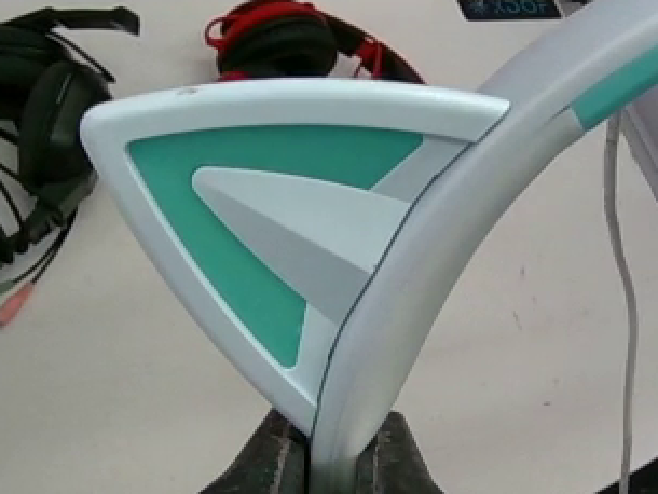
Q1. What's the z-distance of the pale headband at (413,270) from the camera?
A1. 11.0 cm

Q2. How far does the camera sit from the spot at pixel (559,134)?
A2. 10.3 cm

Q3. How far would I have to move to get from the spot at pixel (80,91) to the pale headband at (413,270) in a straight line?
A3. 48.2 cm

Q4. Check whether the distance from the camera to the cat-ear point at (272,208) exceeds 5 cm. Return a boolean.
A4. true

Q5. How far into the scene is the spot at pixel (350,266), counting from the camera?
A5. 11.2 cm

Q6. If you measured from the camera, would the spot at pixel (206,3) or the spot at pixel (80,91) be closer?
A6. the spot at pixel (80,91)

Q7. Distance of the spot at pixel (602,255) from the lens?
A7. 70.0 cm

